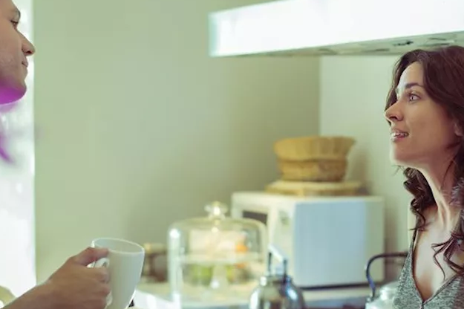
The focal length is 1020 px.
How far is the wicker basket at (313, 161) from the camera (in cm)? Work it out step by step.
Opposite edges: (273, 148), (350, 150)
Real span ≈ 27.9 cm
Apparent span = sqrt((350 - 273)^2 + (150 - 148)^2) = 77 px
Depth = focal length * real span / apparent span = 1020 * 27.9 / 77 = 369.6 cm
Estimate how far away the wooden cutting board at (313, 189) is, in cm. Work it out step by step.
Opposite edges: (266, 187), (362, 188)
Real span ≈ 34.3 cm
Apparent span = sqrt((362 - 266)^2 + (188 - 187)^2) = 96 px
Depth = focal length * real span / apparent span = 1020 * 34.3 / 96 = 364.4 cm
